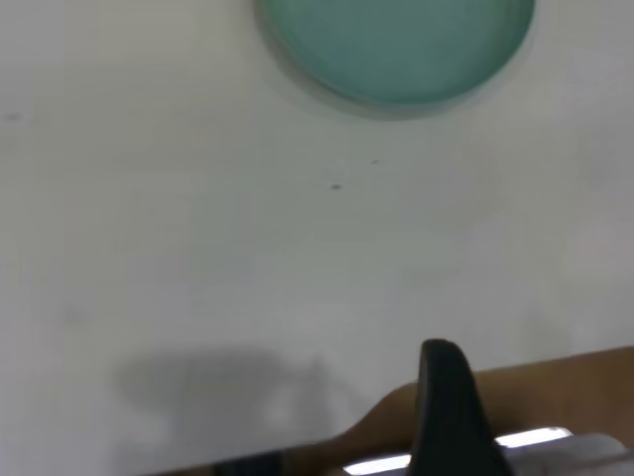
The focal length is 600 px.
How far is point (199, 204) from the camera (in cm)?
39.5
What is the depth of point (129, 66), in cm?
40.5
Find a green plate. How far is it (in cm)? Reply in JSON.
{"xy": [388, 52], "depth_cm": 42.9}
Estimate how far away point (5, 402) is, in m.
0.359
